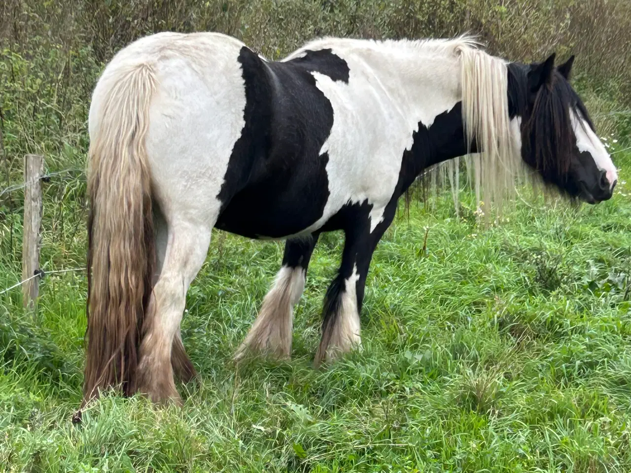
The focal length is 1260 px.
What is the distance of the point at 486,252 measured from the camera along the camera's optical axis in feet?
36.7

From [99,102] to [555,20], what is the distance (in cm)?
1462

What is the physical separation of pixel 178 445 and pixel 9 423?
2.71 feet

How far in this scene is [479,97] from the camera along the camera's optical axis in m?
7.87

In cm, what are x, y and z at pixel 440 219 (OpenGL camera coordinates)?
(134, 18, -1341)

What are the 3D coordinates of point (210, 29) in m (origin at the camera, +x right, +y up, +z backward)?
(-1.05, 2.08, -12.58)

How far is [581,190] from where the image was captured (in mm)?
8281

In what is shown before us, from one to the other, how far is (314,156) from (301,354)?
205cm

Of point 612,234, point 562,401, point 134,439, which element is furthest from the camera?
point 612,234

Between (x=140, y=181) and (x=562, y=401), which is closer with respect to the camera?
(x=140, y=181)

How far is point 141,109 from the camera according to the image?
521cm

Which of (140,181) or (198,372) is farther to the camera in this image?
(198,372)

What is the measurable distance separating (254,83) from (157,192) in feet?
2.52

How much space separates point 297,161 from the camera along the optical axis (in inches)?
245

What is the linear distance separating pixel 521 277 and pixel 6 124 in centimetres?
425

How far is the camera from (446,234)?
12164mm

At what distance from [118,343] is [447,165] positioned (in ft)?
15.4

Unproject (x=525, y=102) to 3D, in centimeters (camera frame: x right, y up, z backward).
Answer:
(135, 86, -805)

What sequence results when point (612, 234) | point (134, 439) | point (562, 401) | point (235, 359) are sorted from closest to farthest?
point (134, 439)
point (562, 401)
point (235, 359)
point (612, 234)

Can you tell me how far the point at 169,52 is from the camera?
5535mm

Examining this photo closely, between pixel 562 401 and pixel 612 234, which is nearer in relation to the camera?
pixel 562 401

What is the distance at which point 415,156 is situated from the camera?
7.86 m

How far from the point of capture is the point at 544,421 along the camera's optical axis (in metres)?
5.96
